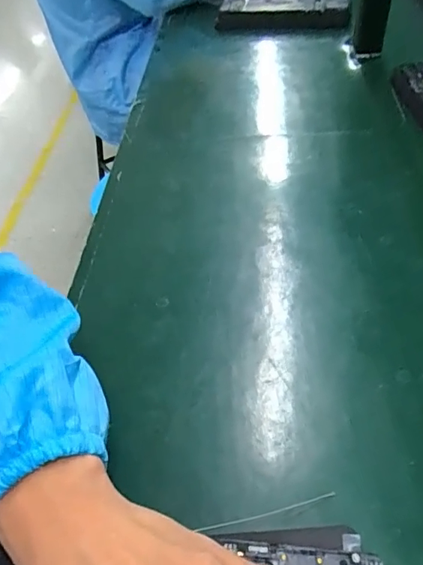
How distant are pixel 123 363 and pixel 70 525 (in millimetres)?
175

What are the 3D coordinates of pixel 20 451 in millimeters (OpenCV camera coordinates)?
(-99, 88, 245)

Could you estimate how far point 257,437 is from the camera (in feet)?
1.16

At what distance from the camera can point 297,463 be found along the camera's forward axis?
1.112 ft

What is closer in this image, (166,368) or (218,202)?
(166,368)

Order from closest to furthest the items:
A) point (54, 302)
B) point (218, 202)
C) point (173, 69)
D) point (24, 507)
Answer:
point (24, 507)
point (54, 302)
point (218, 202)
point (173, 69)

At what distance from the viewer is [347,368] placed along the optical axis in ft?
1.29

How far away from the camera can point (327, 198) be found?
0.55 meters

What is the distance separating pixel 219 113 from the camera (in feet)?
2.44

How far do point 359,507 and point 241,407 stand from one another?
0.362ft

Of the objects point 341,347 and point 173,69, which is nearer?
point 341,347

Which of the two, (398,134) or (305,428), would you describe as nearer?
(305,428)

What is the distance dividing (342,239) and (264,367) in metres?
0.18

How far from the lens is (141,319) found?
1.450ft

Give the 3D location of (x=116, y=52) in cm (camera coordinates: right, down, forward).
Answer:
(-24.3, -58.6, 121.3)

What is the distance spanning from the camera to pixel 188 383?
0.39 meters

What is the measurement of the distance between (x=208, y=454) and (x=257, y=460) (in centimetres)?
3.6

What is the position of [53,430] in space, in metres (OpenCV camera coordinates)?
(-0.087, 0.082, 0.259)

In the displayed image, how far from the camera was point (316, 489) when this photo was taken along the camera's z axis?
0.33 meters

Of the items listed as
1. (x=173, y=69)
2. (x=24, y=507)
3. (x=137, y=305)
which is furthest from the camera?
(x=173, y=69)

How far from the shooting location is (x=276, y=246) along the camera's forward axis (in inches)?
19.24

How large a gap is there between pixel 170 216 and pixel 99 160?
120.2 centimetres
